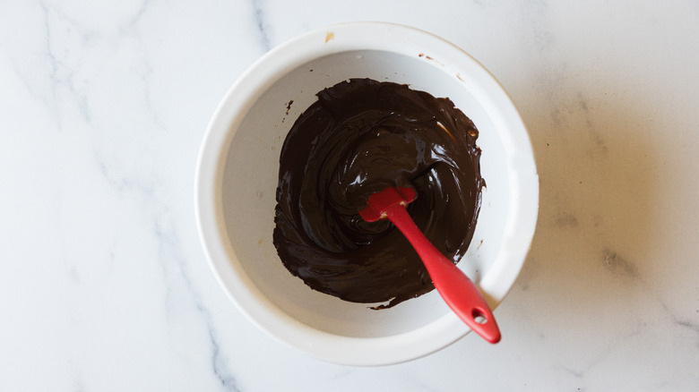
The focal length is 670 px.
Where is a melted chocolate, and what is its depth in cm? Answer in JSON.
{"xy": [364, 166], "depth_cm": 49.9}
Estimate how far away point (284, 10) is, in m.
0.500
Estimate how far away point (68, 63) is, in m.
0.518
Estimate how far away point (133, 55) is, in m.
0.510
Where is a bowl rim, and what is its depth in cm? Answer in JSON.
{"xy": [262, 83], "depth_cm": 41.2}
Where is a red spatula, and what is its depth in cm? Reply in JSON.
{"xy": [435, 263], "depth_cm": 42.0}
